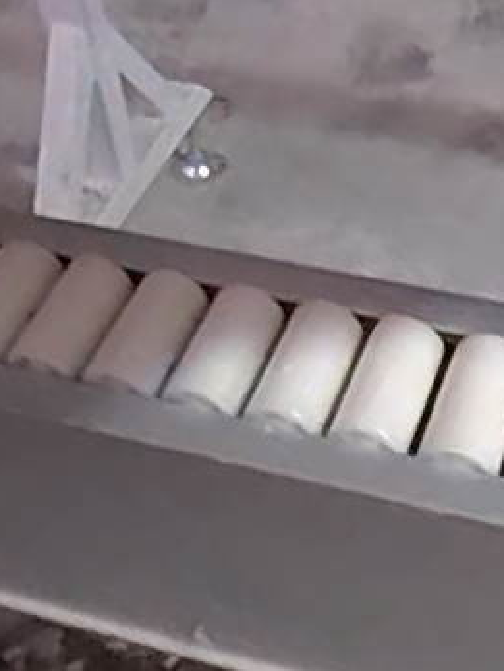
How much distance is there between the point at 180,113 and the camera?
5.828 ft

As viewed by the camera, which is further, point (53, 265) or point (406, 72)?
point (406, 72)

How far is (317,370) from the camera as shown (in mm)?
252

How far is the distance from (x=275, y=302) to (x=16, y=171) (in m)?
1.815

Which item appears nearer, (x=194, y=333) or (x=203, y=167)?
(x=194, y=333)

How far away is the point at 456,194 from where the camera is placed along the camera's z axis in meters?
1.946

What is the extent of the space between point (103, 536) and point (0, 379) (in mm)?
51

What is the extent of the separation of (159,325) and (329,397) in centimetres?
4.2

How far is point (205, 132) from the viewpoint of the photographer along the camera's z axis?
1935mm

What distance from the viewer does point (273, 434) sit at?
242 millimetres

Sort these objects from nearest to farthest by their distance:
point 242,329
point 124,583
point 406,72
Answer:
point 242,329 → point 124,583 → point 406,72

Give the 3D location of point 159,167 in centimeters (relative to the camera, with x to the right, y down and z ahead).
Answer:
(-12.9, -23.6, 174.0)

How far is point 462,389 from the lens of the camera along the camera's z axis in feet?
0.798

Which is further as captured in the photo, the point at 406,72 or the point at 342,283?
the point at 406,72

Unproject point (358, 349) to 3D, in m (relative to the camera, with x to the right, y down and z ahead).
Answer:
(0.022, 0.003, 0.255)

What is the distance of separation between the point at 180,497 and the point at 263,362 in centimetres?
3.9

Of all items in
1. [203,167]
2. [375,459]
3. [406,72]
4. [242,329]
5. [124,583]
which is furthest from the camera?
[406,72]

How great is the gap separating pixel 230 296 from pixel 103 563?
0.078m

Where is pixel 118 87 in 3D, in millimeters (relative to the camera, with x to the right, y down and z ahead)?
(-167, -313, 1572)

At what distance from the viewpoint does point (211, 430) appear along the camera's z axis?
0.245 meters

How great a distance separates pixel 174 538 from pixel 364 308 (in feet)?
0.231

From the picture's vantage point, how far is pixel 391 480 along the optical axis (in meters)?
0.233

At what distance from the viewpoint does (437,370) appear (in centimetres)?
24.8
